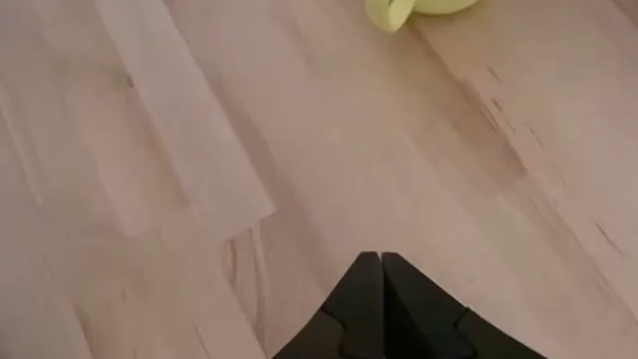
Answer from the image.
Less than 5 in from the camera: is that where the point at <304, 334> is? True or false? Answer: True
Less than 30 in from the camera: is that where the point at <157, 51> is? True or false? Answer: True
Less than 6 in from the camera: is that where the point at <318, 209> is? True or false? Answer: False
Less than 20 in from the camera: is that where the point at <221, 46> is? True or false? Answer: True
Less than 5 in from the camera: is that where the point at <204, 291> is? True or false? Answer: False
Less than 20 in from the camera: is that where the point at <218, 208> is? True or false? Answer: True
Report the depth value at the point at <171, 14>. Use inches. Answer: 13.2
